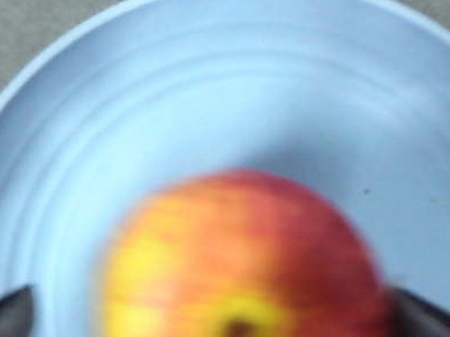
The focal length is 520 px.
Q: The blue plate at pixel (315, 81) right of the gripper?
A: Yes.
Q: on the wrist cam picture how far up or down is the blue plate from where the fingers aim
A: Up: 0.045 m.
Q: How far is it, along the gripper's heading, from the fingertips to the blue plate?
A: About 0.067 m.
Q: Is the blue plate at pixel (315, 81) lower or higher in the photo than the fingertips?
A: Higher.
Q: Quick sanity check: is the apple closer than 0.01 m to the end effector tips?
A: No.
